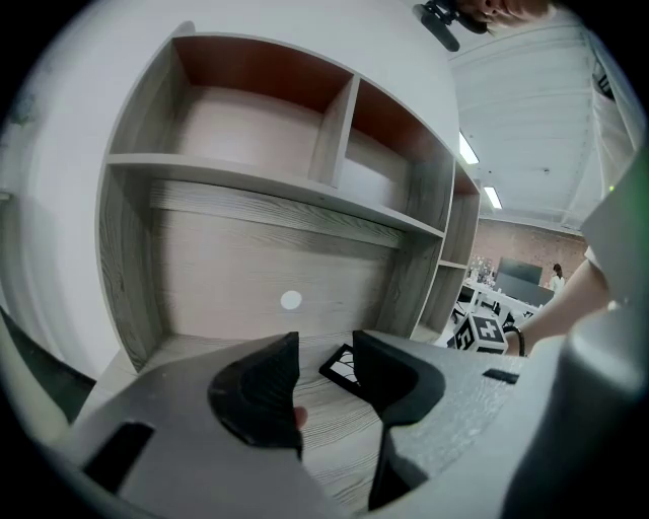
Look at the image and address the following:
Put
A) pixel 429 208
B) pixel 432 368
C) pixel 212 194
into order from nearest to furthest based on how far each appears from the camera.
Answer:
pixel 432 368, pixel 212 194, pixel 429 208

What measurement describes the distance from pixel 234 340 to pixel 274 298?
148mm

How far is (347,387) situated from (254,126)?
0.540 m

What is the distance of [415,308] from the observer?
0.366 m

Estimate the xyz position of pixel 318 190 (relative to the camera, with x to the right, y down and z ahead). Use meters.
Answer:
(-0.007, -0.085, 0.179)

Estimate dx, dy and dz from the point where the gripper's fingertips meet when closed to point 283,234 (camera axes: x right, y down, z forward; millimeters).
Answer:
(-92, -102, 191)

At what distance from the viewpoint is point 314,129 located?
10.60 inches

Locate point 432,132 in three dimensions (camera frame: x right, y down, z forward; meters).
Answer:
(0.231, -0.273, 0.233)

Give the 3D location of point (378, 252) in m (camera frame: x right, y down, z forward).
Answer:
(0.150, -0.016, 0.413)

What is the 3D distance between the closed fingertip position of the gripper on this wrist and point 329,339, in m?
0.338

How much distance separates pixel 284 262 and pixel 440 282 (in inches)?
23.14

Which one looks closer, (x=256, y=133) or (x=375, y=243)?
(x=256, y=133)

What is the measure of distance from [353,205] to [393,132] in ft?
0.817

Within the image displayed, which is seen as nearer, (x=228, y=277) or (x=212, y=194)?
(x=212, y=194)

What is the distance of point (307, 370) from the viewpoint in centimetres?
28.3

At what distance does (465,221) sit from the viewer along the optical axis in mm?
442

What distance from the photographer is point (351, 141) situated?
12.08 inches

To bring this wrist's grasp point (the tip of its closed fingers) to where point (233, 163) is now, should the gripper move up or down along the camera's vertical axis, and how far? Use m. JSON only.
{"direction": "up", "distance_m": 0.156}

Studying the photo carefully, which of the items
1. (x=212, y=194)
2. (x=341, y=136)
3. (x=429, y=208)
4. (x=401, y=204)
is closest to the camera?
(x=341, y=136)

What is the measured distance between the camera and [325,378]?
10.63 inches

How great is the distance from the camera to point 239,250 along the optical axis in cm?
27.7

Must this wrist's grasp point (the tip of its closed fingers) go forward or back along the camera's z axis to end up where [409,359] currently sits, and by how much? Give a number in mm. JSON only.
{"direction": "back", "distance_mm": 54}

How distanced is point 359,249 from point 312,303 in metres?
0.180

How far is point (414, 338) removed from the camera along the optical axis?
1.493 ft

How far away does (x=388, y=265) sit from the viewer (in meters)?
0.443

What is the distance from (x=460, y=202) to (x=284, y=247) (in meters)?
0.654

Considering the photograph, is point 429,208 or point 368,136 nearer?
point 368,136
